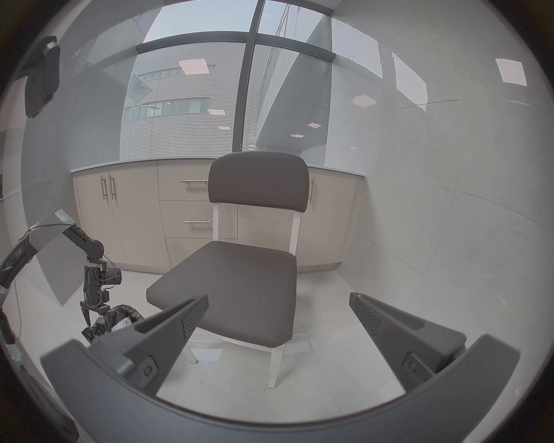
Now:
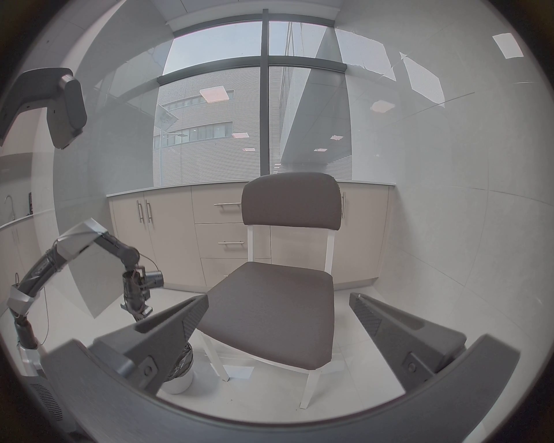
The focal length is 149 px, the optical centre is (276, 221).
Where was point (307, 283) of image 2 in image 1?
[270, 263]
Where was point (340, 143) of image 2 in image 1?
[317, 131]
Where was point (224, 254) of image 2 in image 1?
[190, 234]
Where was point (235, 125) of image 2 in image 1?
[211, 101]
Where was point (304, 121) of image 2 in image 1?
[283, 104]
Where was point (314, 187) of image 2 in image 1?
[284, 168]
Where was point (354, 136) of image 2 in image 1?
[331, 126]
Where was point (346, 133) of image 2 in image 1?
[324, 122]
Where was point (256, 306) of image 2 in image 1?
[219, 284]
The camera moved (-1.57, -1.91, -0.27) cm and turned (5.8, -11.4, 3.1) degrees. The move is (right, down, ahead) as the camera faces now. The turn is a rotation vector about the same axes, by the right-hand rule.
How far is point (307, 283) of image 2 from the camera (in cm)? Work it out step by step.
In image 1: (270, 263)
Lens distortion: small
Corrected for the turn = (270, 263) rotated by (-5.8, 11.4, -3.1) degrees = (303, 280)
Disparity in x = 303 − 307 = -4 px, too small to triangulate
Estimated depth ≈ 45.4 cm
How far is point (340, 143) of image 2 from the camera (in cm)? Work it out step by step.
In image 1: (317, 131)
Lens distortion: too large to triangulate
Estimated depth ≈ 124.3 cm
